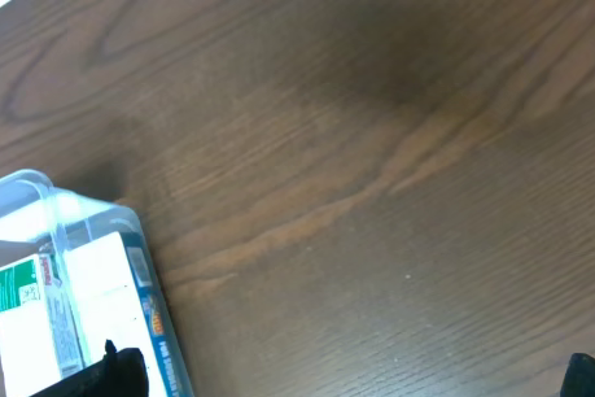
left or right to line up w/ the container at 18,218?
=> I'm going with left.
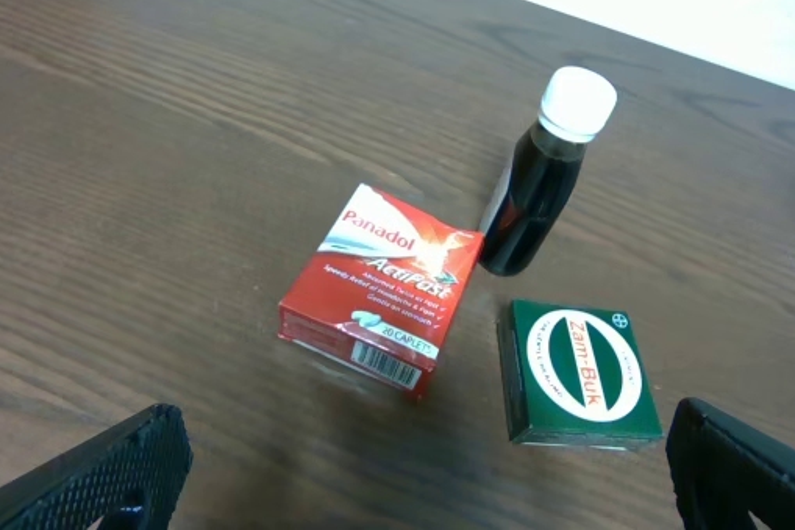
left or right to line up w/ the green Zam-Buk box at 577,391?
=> I'm going with right.
